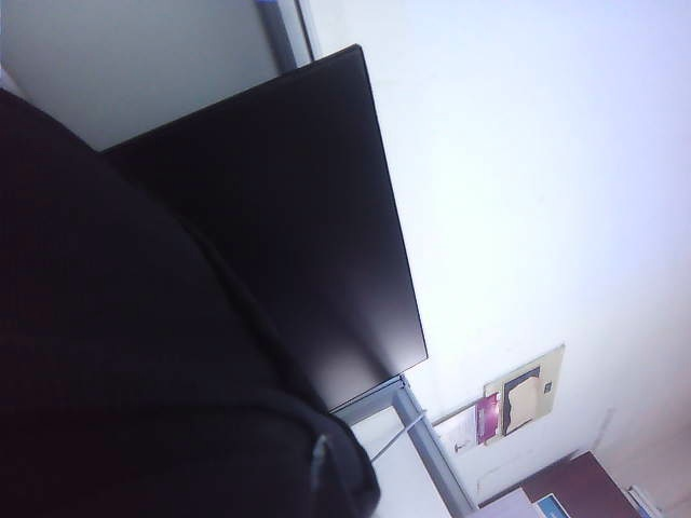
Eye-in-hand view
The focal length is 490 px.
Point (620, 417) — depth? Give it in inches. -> Approximately 56.4in
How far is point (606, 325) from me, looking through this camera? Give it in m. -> Approximately 1.101m
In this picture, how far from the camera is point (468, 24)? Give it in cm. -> Approximately 55.2cm
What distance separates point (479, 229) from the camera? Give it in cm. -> Approximately 76.6cm
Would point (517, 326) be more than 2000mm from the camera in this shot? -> No
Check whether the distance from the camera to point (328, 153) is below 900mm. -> Yes
